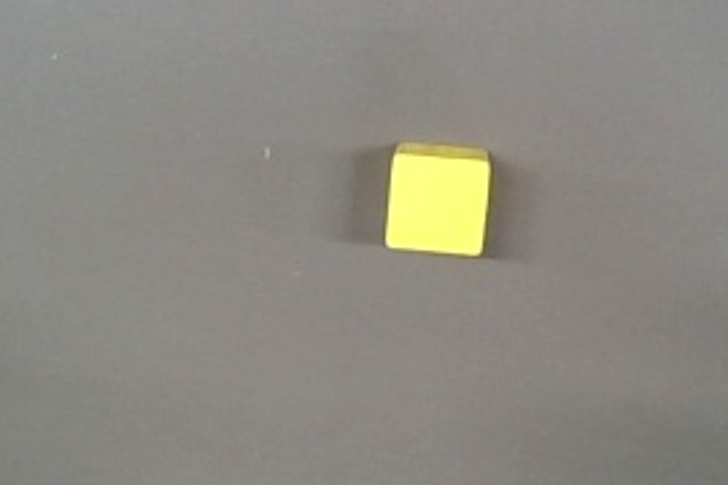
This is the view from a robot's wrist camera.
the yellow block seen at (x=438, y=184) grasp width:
4.9 cm
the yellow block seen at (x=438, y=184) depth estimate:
53.3 cm
